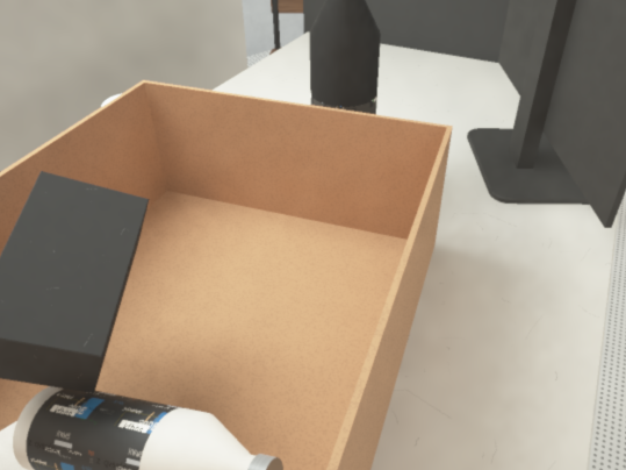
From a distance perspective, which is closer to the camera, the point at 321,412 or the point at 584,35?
the point at 321,412

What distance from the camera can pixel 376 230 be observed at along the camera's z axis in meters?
0.724

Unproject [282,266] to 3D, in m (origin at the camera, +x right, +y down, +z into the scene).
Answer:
(-0.037, 0.039, 0.677)

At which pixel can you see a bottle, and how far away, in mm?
(138, 448), 387 mm

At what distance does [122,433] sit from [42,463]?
0.261 ft

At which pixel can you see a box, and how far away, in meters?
(57, 286), 0.407 meters

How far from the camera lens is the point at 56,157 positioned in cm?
59.7

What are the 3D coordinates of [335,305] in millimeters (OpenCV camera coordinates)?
(25, 79, 624)

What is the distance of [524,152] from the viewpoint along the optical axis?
81.9 centimetres

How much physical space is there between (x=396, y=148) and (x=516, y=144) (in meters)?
0.296

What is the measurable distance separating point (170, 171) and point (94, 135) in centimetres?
15.5

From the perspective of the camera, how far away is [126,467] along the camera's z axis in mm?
387

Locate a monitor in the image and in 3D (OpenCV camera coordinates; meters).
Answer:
[587,66], at (0.336, -0.205, 0.656)

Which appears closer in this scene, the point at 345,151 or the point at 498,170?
the point at 345,151

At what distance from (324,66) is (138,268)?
1.091ft

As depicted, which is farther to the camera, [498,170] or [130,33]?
[130,33]

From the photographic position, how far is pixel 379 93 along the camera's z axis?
3.564 ft

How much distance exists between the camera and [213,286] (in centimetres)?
65.2

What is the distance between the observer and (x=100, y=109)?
0.648 meters

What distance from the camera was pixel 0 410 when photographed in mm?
526
